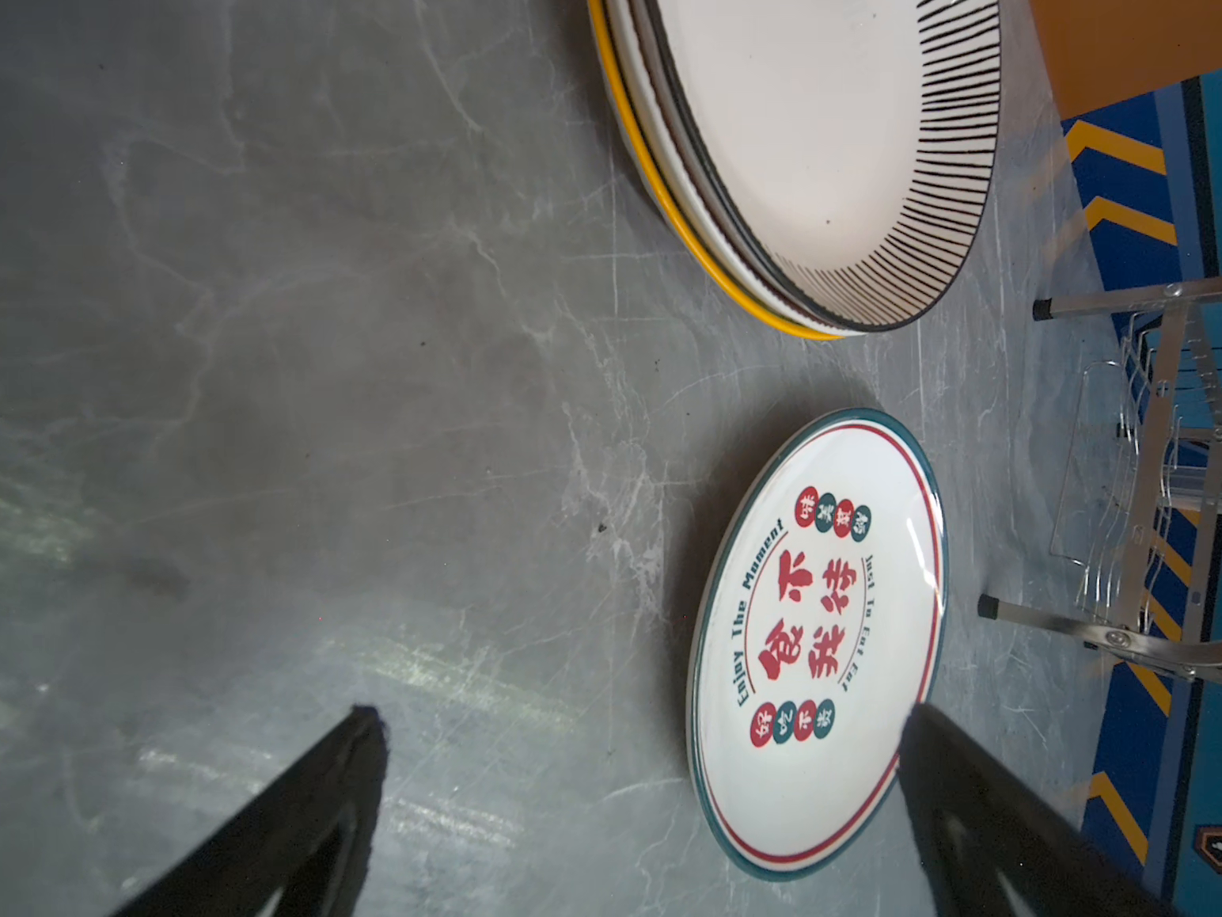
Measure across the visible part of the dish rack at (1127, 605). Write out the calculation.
True span ≈ 24.0 cm
Edges: (1201, 279), (1201, 678)
Apparent span = 678 − 279 = 399 px
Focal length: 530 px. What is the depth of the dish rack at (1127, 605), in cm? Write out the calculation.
Depth = focal length × true span ÷ apparent span = 530 × 24.0 ÷ 399 = 31.9 cm
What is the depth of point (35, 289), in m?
0.104
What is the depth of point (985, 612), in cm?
39.8
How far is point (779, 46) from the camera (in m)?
0.196
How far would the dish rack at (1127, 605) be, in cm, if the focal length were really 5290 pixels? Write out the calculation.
Depth = focal length × true span ÷ apparent span = 5290 × 24.0 ÷ 399 = 318.2 cm
